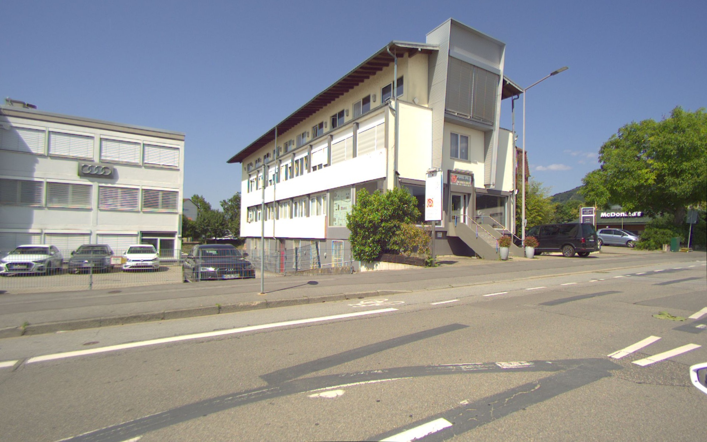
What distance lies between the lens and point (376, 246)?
18.0 meters

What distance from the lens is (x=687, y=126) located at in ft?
91.9

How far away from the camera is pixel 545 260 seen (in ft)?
56.9

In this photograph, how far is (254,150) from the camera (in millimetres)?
45882

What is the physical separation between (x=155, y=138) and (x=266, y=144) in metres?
17.2

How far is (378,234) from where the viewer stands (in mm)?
17548

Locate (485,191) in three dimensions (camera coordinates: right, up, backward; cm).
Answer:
(866, 208, -2428)

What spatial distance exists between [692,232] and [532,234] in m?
21.7

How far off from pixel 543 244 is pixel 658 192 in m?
21.6

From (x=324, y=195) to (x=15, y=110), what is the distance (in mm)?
19063

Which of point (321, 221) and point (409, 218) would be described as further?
point (321, 221)

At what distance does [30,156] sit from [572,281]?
95.1ft

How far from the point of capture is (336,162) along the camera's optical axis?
2413 centimetres

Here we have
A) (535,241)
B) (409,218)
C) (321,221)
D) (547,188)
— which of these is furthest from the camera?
(547,188)

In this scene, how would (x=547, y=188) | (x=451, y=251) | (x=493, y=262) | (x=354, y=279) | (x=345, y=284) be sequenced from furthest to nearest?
(x=547, y=188) → (x=451, y=251) → (x=493, y=262) → (x=354, y=279) → (x=345, y=284)

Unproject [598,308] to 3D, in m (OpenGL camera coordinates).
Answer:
(4.67, -1.56, -6.97)

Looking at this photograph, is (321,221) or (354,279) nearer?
(354,279)

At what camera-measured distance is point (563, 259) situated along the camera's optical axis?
18.1m

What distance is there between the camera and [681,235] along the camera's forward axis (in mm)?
29471

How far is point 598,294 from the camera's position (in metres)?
8.47

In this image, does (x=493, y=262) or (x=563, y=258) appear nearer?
(x=493, y=262)

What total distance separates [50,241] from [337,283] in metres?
21.9

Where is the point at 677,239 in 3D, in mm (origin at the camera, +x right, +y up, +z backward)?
(25827, -1218, -29165)
